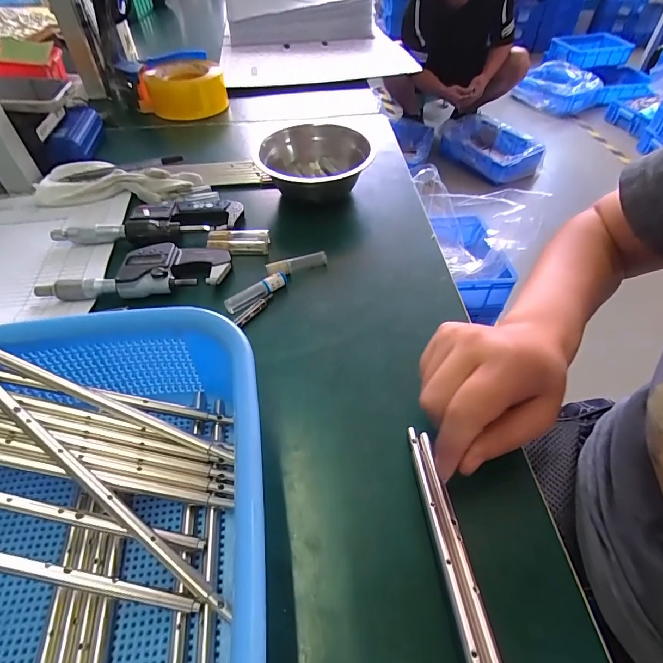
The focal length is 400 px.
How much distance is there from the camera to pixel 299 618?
0.679 feet

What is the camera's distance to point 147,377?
0.902 feet

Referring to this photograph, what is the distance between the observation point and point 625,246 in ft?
1.07

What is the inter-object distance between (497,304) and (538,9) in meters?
2.13

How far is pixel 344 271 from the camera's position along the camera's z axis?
1.280ft

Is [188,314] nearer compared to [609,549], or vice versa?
[188,314]

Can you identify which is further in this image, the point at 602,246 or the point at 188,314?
the point at 602,246

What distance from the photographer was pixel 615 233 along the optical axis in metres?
0.33

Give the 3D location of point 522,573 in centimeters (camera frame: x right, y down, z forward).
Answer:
(12.8, 16.2, 26.9)

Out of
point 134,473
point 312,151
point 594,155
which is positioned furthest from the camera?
point 594,155

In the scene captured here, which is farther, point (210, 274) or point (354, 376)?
point (210, 274)

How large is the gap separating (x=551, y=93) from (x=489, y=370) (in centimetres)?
229.0

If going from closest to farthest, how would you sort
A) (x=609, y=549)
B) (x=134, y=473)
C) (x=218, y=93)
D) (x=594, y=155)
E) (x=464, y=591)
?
(x=464, y=591) < (x=134, y=473) < (x=609, y=549) < (x=218, y=93) < (x=594, y=155)

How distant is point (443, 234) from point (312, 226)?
0.80 m

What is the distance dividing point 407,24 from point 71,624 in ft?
6.62

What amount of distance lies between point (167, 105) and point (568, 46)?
2333 mm

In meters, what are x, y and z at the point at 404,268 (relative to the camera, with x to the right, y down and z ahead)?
(0.071, -0.061, 0.386)

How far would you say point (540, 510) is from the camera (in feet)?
0.93

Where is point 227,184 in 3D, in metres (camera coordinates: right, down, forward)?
(-0.119, -0.169, 0.461)

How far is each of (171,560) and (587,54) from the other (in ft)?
8.78

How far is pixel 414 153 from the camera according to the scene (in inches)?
72.79

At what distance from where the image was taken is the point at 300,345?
331 mm

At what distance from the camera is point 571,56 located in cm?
200.0
